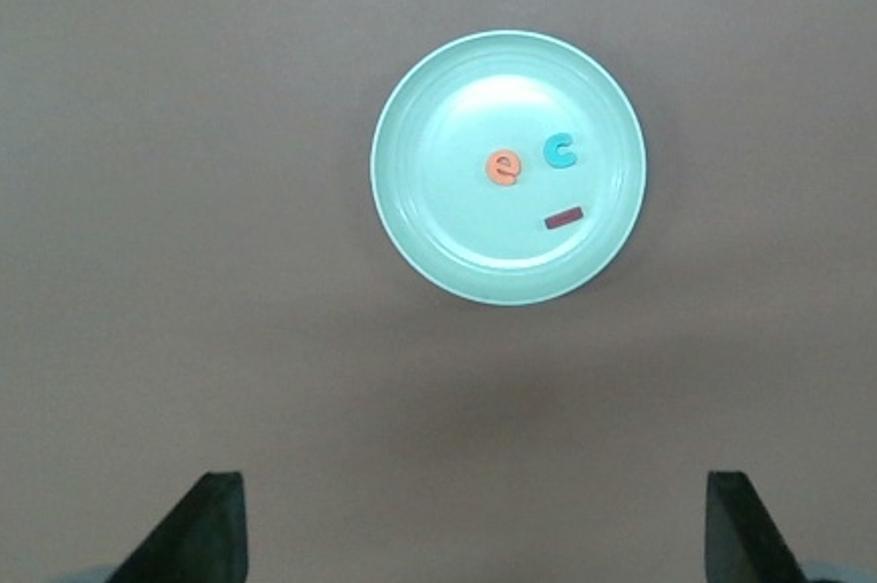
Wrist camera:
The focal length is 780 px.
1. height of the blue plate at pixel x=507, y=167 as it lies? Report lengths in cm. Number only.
1.9
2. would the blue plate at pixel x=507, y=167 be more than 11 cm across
Yes
